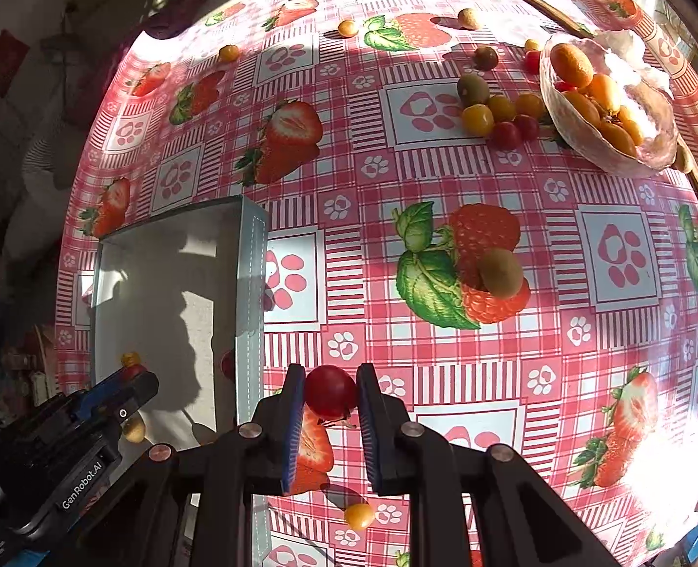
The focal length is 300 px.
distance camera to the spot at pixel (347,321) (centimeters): 19.4
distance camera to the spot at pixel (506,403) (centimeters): 15.8
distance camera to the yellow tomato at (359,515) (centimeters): 15.5
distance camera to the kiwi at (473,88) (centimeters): 17.2
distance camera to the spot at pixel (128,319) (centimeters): 25.3
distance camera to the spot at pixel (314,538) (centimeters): 17.3
